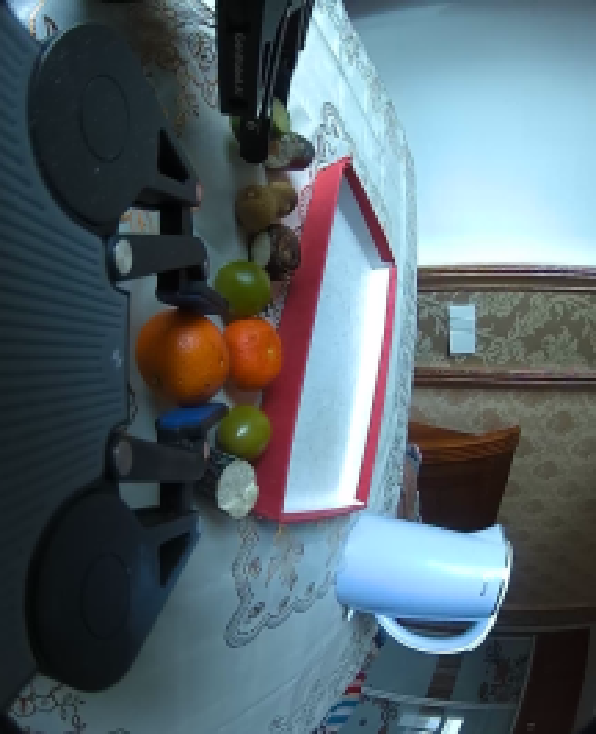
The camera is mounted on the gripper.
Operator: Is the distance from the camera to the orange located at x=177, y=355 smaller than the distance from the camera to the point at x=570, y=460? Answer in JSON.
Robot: {"result": true}
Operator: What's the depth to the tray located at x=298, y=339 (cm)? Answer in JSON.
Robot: {"result_cm": 24.5}
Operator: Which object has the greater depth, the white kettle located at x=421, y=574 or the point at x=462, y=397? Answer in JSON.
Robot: {"result": "point at x=462, y=397"}
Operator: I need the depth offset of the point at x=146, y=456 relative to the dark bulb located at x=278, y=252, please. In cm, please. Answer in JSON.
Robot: {"result_cm": -16.0}
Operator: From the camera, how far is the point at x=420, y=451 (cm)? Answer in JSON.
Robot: {"result_cm": 122.8}
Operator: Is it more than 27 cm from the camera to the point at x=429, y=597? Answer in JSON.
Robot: {"result": true}
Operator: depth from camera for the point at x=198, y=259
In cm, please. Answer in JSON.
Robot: {"result_cm": 9.2}
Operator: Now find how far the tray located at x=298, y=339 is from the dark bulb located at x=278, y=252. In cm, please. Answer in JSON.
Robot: {"result_cm": 6.3}
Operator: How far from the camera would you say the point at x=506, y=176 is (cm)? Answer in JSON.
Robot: {"result_cm": 82.7}
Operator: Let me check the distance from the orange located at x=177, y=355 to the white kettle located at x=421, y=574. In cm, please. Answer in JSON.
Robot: {"result_cm": 42.5}
